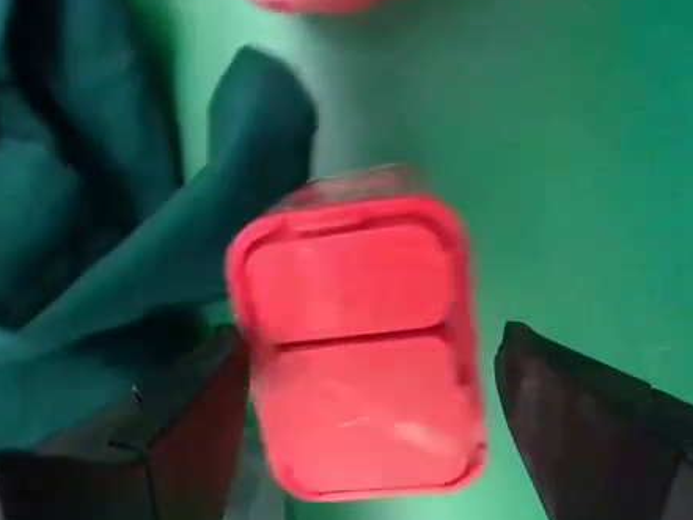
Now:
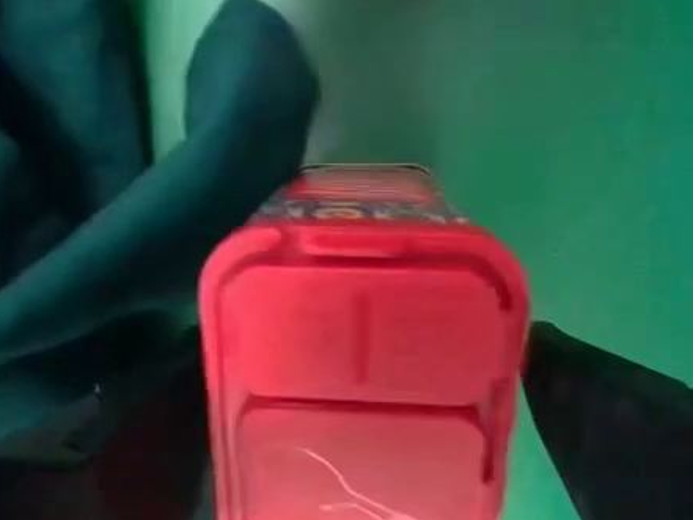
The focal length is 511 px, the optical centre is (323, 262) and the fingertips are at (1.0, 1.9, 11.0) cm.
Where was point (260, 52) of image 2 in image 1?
[265, 94]
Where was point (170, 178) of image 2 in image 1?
[195, 194]
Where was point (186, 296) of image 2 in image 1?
[211, 288]
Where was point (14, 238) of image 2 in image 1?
[81, 246]
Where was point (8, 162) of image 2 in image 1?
[74, 189]
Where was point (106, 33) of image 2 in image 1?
[143, 88]
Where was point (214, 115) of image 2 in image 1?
[230, 143]
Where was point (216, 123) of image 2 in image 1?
[231, 149]
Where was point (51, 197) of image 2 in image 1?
[106, 214]
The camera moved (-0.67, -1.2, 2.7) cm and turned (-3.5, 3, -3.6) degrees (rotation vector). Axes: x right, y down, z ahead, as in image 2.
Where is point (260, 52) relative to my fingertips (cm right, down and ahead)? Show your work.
Same point in image 1: (265, 94)
Lens distortion: small
Without the rotation = (265, 94) rotated by (3.5, -3, 3.6) degrees = (248, 53)
Parallax in x = 248 - 260 = -12 px
Pixels from centre = 248 - 323 = -75 px
Depth = (focal length * move right - pixels from centre * move ahead) / parallax = (511 * (-0.67) - (-75) * 2.7) / (-12) = (-342.37 - (-202.5)) / (-12) = -139.87 / (-12) = 11.7 cm
Right of the camera = (x - centre x) * depth / focal length = (260 - 323) * 11.7 / 511 = -1.4 cm
Down from the camera = (y - centre y) * depth / focal length = (52 - 262) * 11.7 / 511 = -4.8 cm
From the fingertips = (right, down, depth) - fingertips = (-1.4, -4.8, 11.7) - (1.0, 1.9, 11.0) = (-2.4, -6.7, 0.7) cm
Is that point where the fingertips would close? no
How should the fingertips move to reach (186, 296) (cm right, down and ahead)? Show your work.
Same point in image 1: (211, 288)
Lens distortion: small
Without the rotation = (211, 288) rotated by (3.5, -3, 3.6) degrees = (182, 249)
Parallax in y = 249 - 296 = -47 px
Pixels from centre = 249 - 262 = -13 px
Depth = (focal length * move down - pixels from centre * move ahead) / parallax = (511 * (-1.2) - (-13) * 2.7) / (-47) = (-613.2 - (-35.1)) / (-47) = -578.1 / (-47) = 12.3 cm
Right of the camera = (x - centre x) * depth / focal length = (186 - 323) * 12.3 / 511 = -3.3 cm
Down from the camera = (y - centre y) * depth / focal length = (296 - 262) * 12.3 / 511 = 0.8 cm
From the fingertips = (right, down, depth) - fingertips = (-3.3, 0.8, 12.3) - (1.0, 1.9, 11.0) = (-4.3, -1.1, 1.3) cm
Is that point where the fingertips would close? no
